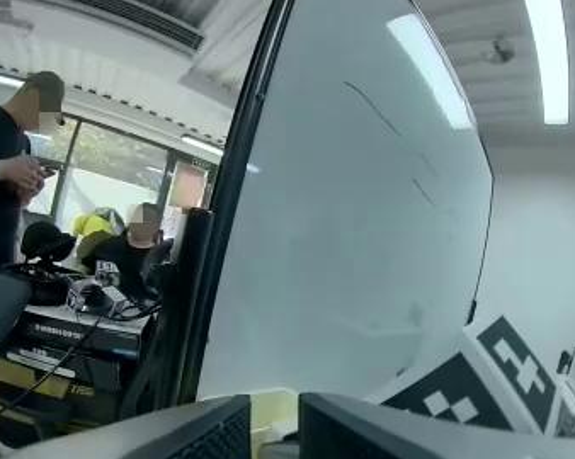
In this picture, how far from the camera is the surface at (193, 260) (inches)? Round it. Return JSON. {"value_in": 7}
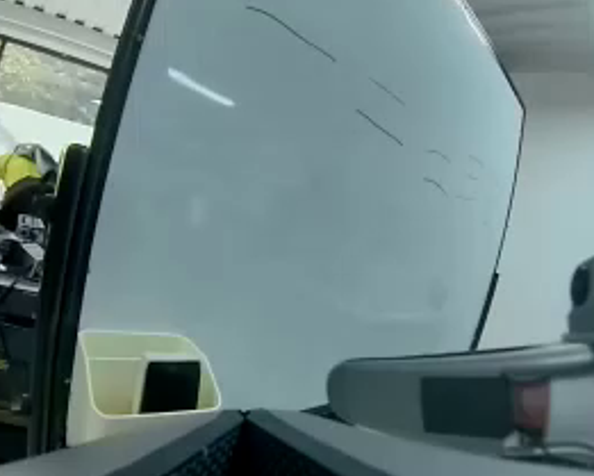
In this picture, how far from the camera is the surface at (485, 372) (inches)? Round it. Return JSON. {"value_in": 4}
